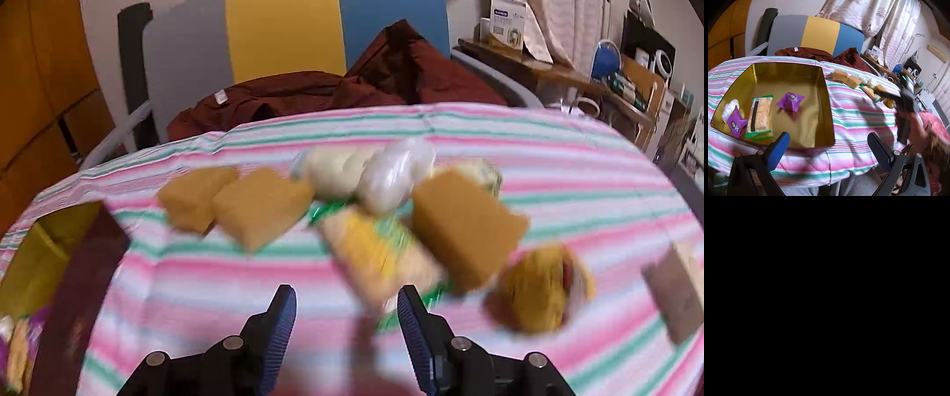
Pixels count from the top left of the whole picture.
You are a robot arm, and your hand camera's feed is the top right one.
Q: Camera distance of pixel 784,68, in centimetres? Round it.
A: Estimated at 29 centimetres.
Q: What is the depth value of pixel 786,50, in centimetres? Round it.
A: Approximately 72 centimetres.
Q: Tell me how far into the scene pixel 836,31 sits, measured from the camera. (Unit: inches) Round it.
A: Estimated at 31 inches.
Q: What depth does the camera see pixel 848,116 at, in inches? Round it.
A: Roughly 10 inches.
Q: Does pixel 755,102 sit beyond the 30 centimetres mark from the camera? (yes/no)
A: no
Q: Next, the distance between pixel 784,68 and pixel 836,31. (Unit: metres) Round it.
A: That's roughly 0.89 metres.
